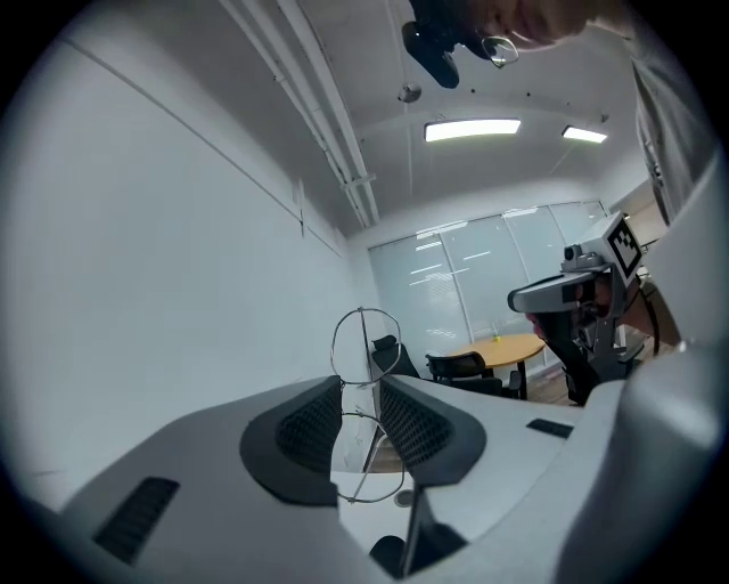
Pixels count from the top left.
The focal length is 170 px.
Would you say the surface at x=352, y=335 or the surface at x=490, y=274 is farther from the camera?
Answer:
The surface at x=490, y=274.
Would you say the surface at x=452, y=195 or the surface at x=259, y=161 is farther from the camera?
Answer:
The surface at x=452, y=195.
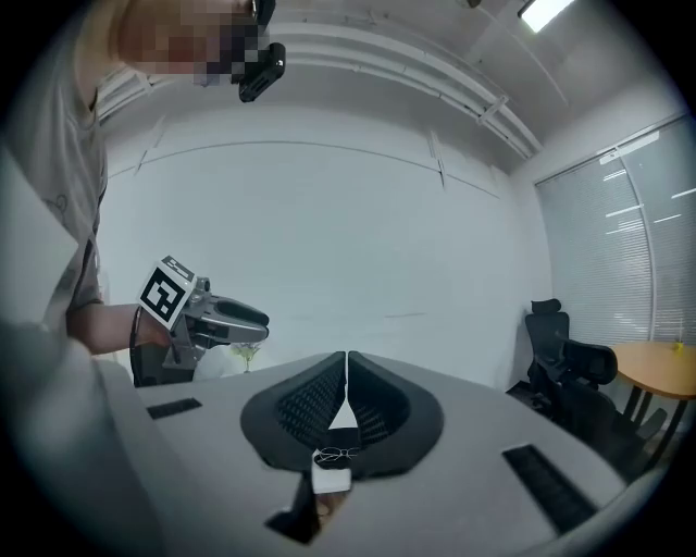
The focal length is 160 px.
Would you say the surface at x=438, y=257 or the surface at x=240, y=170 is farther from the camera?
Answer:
The surface at x=438, y=257.
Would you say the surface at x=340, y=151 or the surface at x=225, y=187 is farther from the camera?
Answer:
The surface at x=340, y=151.
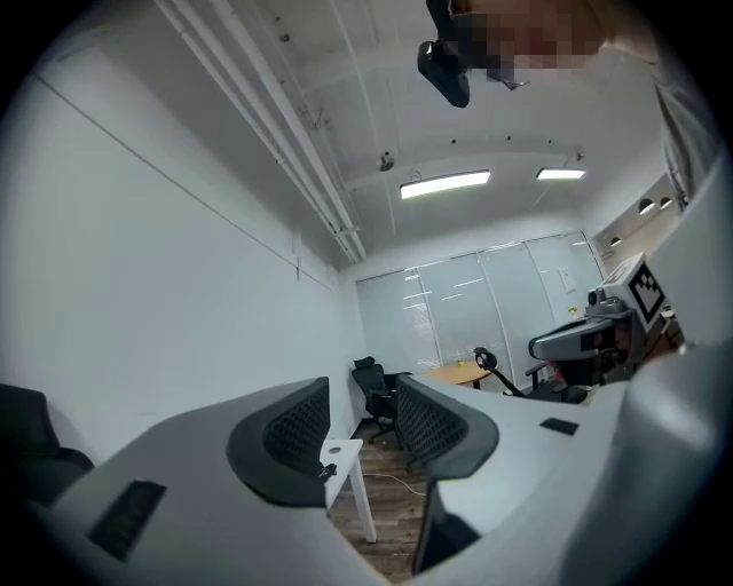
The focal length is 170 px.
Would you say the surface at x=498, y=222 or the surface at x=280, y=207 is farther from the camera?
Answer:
The surface at x=498, y=222.
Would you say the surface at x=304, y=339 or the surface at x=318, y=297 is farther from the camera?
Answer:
The surface at x=318, y=297.
